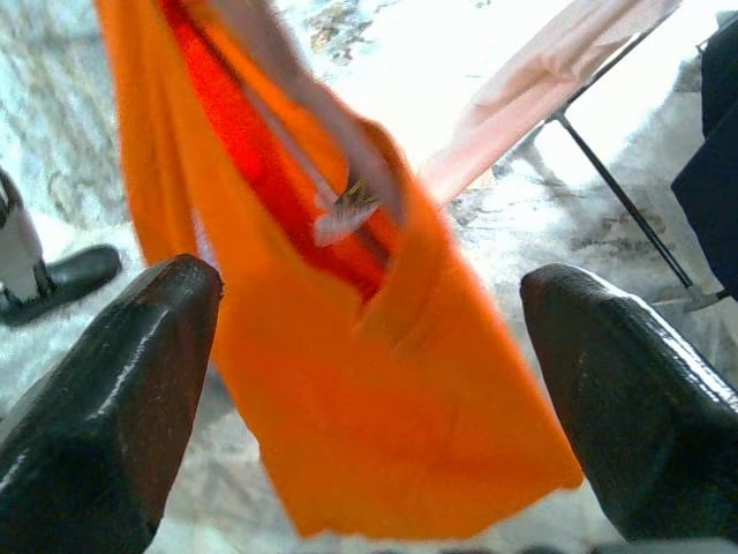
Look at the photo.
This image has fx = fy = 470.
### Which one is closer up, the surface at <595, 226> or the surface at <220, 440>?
surface at <220, 440>

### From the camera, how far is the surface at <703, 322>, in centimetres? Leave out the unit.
102.7

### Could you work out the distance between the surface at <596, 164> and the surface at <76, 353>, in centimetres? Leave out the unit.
121.6

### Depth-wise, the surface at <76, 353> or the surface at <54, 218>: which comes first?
surface at <76, 353>

